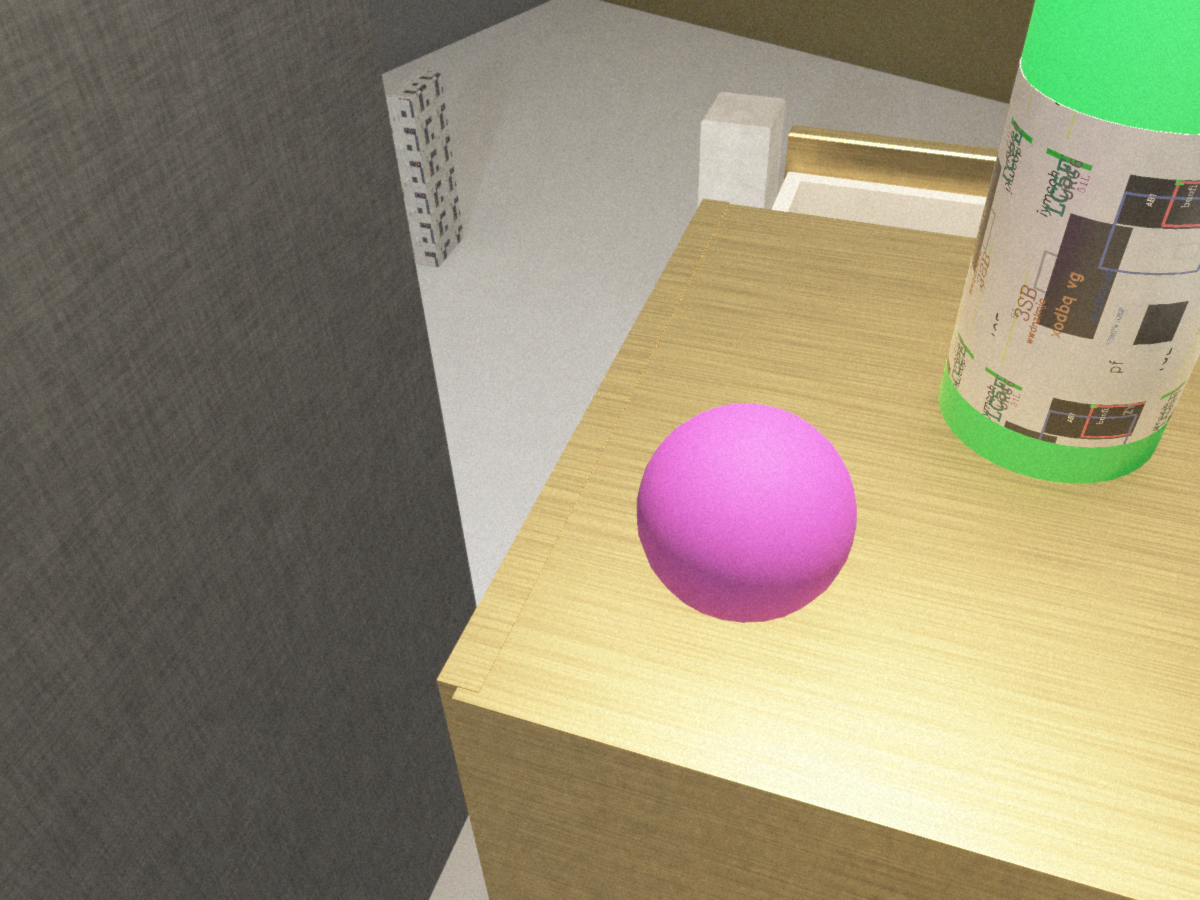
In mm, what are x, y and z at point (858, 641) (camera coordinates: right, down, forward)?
(68, 51, 269)

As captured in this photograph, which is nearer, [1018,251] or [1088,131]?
[1088,131]

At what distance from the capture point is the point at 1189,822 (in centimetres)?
22.9

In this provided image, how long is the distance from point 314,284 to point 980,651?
2.402ft

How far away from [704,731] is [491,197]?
2.911m

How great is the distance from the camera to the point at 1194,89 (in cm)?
22.8

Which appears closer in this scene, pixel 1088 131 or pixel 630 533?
pixel 1088 131

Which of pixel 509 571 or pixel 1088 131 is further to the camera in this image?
pixel 509 571

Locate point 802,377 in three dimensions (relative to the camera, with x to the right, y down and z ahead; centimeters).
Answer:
(7.0, -2.5, 35.2)

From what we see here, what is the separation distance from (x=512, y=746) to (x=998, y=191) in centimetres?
20.0

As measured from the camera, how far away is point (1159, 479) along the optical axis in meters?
0.310

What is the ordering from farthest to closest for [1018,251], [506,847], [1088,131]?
[506,847]
[1018,251]
[1088,131]

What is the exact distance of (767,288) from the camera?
15.47 inches

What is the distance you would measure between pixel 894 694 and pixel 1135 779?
0.185 feet

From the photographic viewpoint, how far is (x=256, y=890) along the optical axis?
0.995 meters

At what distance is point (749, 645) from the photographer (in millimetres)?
269

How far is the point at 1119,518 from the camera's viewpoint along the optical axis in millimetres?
298

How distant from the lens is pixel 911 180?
20.32 inches

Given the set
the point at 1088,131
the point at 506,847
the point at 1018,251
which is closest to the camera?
the point at 1088,131

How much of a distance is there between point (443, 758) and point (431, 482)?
45.1cm

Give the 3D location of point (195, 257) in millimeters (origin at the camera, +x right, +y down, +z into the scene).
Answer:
(-290, -138, 729)

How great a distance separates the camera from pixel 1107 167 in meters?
0.247

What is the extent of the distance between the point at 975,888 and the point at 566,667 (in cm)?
11.0
